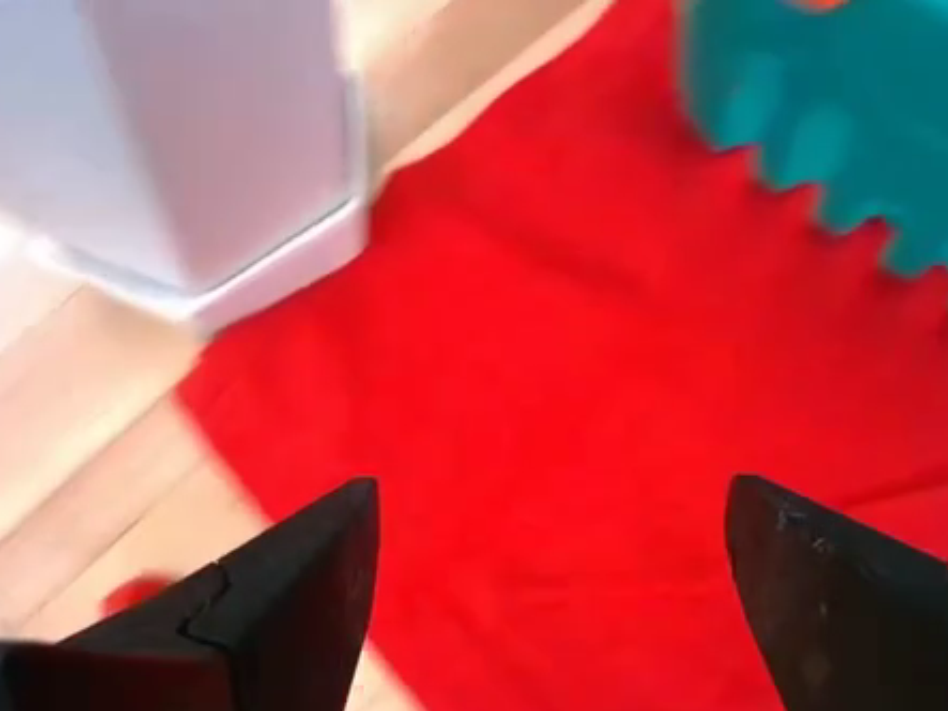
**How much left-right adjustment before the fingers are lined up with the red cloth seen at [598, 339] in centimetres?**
My estimate is 3.1 cm to the right.

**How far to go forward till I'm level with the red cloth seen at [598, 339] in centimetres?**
Roughly 12.9 cm ahead of the tips.

